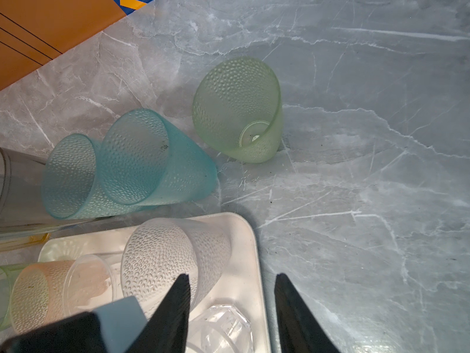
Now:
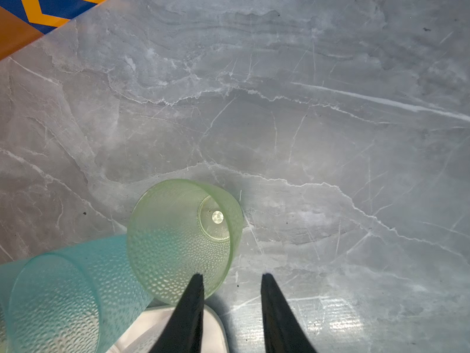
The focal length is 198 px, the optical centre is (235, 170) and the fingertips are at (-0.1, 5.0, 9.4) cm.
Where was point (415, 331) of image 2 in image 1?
[455, 246]
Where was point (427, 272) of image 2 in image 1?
[468, 187]
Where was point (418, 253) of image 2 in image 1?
[458, 169]
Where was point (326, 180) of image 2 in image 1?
[362, 106]
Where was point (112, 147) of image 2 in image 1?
[171, 90]
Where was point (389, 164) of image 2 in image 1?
[425, 88]
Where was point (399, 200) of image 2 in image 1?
[437, 120]
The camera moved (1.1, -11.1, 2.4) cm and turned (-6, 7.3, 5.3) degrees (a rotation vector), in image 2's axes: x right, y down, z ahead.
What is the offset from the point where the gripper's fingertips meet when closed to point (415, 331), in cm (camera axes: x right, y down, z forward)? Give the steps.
Same point in image 1: (455, 246)
Lens distortion: small
With the camera's turn undone = (455, 246) rotated by (6, -7.3, -5.3) degrees = (405, 199)
Shift in y = 199 - 331 = -132 px
Pixels from centre = 199 - 170 = 29 px
Depth = (focal length * move down - pixels from centre * move ahead) / shift = (198 * (-11.1) - 29 * 2.4) / (-132) = (-2197.8 - 69.6) / (-132) = -2267.4 / (-132) = 17.2 cm
Right of the camera ≈ 15.7 cm
Down from the camera ≈ 13.1 cm
Offset = (right, down, depth) - fingertips = (15.7, 13.1, 17.2) - (-0.1, 5.0, 9.4) = (15.8, 8.1, 7.8) cm
Is that point where the fingertips would close? no
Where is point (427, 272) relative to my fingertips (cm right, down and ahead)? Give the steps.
Same point in image 1: (468, 187)
Lens distortion: small
With the camera's turn undone = (468, 187) rotated by (6, -7.3, -5.3) degrees = (415, 148)
Shift in y = 148 - 272 = -124 px
Pixels from centre = 148 - 170 = -22 px
Depth = (focal length * move down - pixels from centre * move ahead) / shift = (198 * (-11.1) - (-22) * 2.4) / (-124) = (-2197.8 - (-52.8)) / (-124) = -2145 / (-124) = 17.3 cm
Right of the camera ≈ 16.8 cm
Down from the camera ≈ 8.3 cm
Offset = (right, down, depth) - fingertips = (16.8, 8.3, 17.3) - (-0.1, 5.0, 9.4) = (16.9, 3.3, 7.9) cm
Is that point where the fingertips would close? no
